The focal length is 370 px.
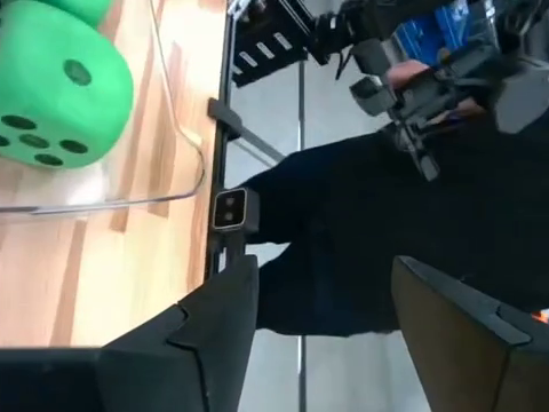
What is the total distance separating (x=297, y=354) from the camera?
194.3cm

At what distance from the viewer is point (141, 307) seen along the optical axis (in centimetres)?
33.5

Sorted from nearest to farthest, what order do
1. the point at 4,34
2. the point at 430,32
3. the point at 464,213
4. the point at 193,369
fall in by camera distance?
the point at 193,369
the point at 4,34
the point at 464,213
the point at 430,32

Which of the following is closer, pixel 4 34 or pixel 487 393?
pixel 487 393

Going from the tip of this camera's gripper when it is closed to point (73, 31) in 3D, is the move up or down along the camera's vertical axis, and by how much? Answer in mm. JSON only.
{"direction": "up", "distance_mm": 132}

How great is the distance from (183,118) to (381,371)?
2.782 meters

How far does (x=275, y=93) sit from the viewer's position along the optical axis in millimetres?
2374

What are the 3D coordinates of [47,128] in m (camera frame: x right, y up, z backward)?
(-0.139, 0.047, -0.236)

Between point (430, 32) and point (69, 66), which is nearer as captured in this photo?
point (69, 66)

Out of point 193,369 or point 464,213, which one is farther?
point 464,213

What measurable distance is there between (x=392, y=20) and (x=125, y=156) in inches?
22.00

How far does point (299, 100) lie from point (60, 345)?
253.5 centimetres

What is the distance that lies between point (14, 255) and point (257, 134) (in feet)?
6.200

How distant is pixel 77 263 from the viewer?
0.299 meters

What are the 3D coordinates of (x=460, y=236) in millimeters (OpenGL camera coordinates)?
(228, -37, -439)

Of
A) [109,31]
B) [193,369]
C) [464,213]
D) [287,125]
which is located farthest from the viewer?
[287,125]

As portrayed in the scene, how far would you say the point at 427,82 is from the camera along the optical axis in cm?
37.3

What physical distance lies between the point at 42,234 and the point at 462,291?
0.967 ft

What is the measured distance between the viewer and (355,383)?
233.4cm

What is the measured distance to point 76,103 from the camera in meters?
0.237

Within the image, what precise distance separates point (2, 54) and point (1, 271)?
139 millimetres

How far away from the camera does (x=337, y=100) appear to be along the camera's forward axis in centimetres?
323.3

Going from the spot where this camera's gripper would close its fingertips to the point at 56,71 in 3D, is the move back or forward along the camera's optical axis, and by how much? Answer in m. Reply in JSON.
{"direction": "forward", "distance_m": 0.123}

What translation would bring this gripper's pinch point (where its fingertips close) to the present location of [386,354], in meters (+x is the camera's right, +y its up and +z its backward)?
(0.853, -1.134, -2.709)

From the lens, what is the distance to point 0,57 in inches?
8.47

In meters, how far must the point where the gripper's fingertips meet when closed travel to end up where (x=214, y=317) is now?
0.049

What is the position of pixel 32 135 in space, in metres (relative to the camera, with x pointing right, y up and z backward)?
(-0.153, 0.045, -0.243)
